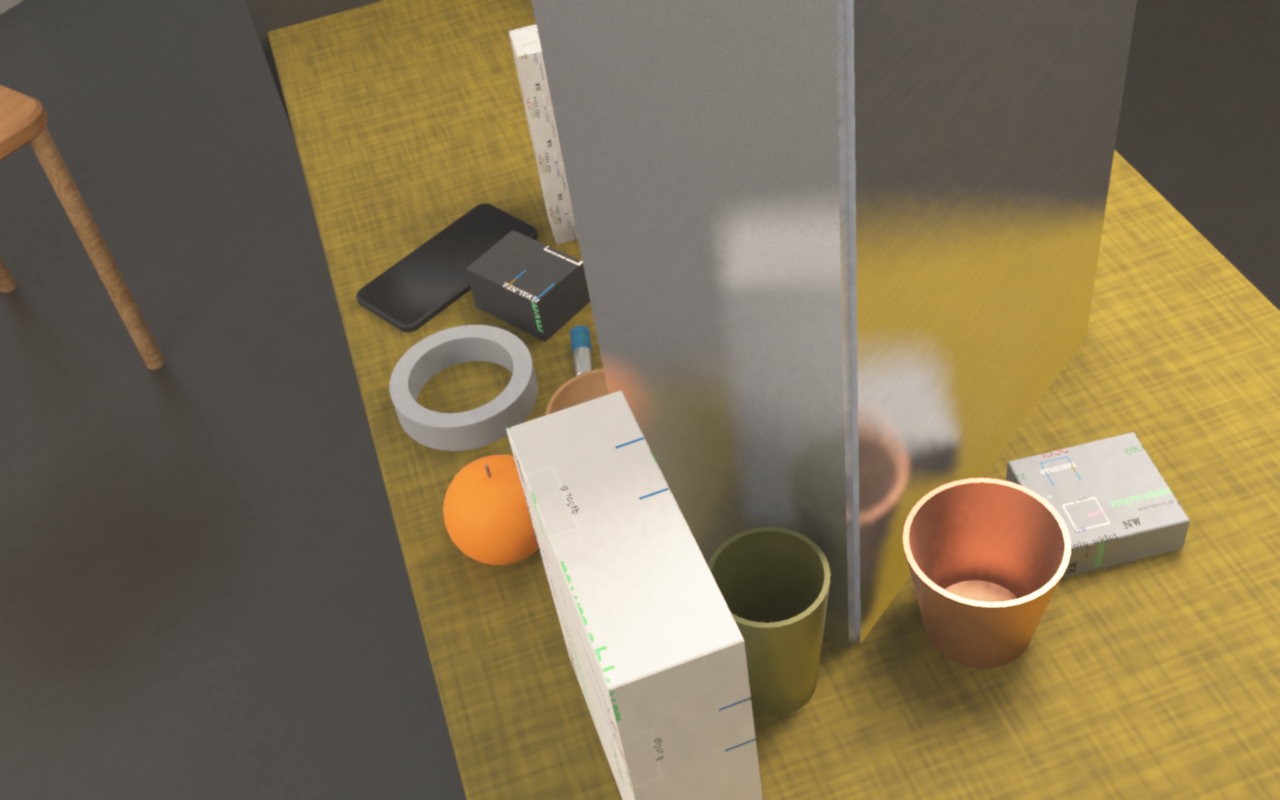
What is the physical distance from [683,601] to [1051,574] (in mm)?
269

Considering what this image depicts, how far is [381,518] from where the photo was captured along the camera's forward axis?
6.101 feet

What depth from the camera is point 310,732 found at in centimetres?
164.0

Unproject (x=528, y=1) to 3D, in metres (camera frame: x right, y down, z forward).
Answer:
(-0.111, -0.397, 1.384)

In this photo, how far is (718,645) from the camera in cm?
58.6

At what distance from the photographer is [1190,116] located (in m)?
2.252

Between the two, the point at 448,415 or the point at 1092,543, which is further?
the point at 448,415

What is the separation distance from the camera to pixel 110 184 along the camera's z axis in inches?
98.03

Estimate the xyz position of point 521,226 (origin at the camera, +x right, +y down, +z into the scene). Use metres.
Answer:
(-0.095, -0.140, 1.120)

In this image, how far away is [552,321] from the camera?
1.029 m

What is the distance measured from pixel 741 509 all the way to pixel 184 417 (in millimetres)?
1448

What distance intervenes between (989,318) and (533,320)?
36.5 cm

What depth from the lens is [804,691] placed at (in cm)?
78.0

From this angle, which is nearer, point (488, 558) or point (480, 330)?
point (488, 558)

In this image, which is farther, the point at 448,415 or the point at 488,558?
the point at 448,415

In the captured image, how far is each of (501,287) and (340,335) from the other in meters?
1.162

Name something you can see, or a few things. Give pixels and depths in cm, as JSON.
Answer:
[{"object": "battery", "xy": [581, 350], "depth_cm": 100.1}, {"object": "cup", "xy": [776, 592], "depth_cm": 78.8}]

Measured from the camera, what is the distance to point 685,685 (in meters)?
0.595
